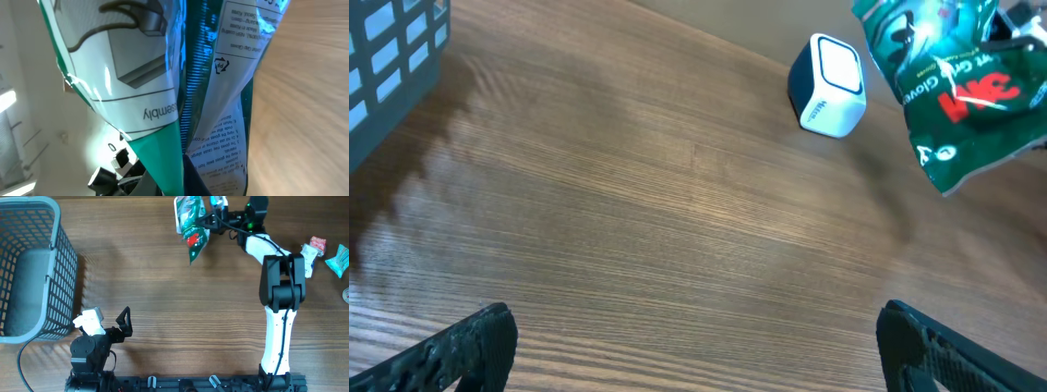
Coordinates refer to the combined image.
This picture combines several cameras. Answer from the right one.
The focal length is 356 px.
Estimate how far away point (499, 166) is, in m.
0.28
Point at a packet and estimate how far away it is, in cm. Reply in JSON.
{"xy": [955, 92], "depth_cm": 32.3}
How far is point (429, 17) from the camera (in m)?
0.25
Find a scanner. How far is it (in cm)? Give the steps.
Location: (828, 84)
Edge pixels: (826, 36), (826, 134)
Apparent span = 134 - 36 = 98 px
Real span ~ 13.8 cm
Distance = focal length * real span / apparent span = 356 * 13.8 / 98 = 50.1 cm
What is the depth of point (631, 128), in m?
0.36
